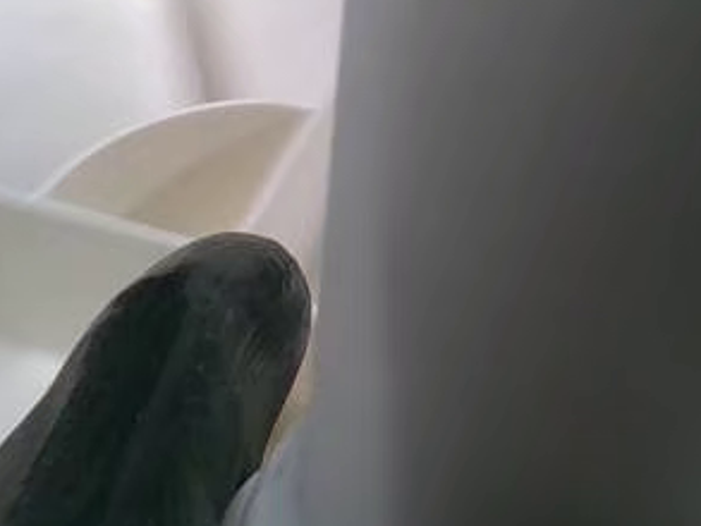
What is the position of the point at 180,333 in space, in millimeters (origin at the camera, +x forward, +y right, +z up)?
(72, -12, -5)

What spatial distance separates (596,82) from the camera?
0.055 metres

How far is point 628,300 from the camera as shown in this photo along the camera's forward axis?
5.9 cm

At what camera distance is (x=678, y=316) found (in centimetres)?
5.9

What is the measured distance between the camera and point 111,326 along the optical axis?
0.242ft

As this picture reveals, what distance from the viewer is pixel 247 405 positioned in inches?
2.86

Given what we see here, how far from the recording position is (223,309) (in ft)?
0.247

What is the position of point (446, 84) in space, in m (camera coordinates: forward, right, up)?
(0.060, 0.006, 0.011)

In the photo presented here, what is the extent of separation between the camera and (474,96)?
0.059m

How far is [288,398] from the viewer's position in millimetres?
86

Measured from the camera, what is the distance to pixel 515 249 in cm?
6.1

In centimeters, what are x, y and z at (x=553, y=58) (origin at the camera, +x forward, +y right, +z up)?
(5.5, 1.2, 1.2)
